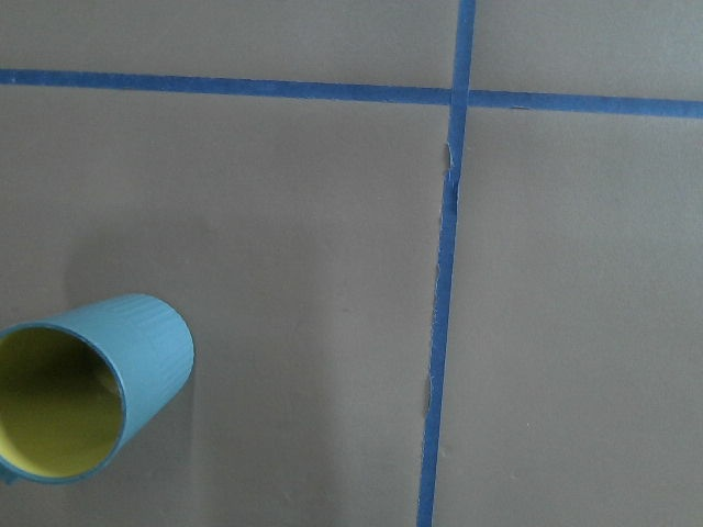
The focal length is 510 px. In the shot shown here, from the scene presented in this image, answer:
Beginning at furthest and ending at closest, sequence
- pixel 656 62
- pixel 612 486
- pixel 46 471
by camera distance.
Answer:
pixel 612 486 → pixel 656 62 → pixel 46 471

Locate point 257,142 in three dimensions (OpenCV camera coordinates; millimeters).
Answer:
(-61, -77, 325)

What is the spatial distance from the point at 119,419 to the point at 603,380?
1.009 ft

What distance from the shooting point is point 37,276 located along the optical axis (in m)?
0.343

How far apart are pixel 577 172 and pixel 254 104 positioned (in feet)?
0.680

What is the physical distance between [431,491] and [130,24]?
362 millimetres

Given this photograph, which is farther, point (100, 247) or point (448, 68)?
point (100, 247)

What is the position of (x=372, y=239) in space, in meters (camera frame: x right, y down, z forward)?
(0.013, -0.014, 0.328)

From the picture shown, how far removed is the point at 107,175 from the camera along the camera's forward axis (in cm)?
33.2

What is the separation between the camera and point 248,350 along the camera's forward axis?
0.340 metres

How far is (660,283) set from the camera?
321 millimetres

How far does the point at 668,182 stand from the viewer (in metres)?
0.314

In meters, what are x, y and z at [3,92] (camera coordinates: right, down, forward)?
(-0.228, -0.110, 0.330)

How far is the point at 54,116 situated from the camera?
0.330 m

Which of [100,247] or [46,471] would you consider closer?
[46,471]

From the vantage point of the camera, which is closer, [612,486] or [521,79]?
[521,79]

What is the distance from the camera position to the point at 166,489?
35.3 cm

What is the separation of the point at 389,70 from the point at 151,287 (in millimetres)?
210

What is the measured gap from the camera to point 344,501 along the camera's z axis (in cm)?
34.7

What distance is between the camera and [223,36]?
1.046ft

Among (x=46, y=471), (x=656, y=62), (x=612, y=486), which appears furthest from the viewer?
(x=612, y=486)

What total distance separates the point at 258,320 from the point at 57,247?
143 millimetres

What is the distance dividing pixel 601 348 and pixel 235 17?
313 millimetres
